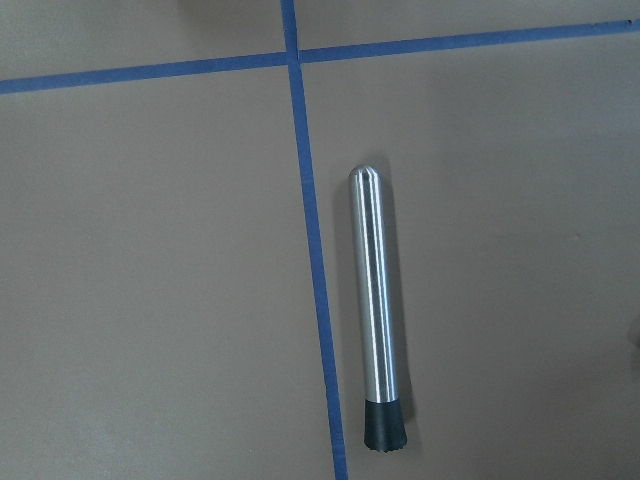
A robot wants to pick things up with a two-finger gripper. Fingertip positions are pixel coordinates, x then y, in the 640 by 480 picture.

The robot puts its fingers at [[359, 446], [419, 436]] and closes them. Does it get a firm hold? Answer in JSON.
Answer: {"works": false, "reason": "off_balance"}

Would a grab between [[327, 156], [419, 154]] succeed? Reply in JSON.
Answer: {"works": false, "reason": "slips"}

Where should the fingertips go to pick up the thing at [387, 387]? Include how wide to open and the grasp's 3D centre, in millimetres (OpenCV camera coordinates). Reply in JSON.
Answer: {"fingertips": [[343, 307], [403, 302]], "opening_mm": 47, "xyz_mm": [40, 48, 356]}

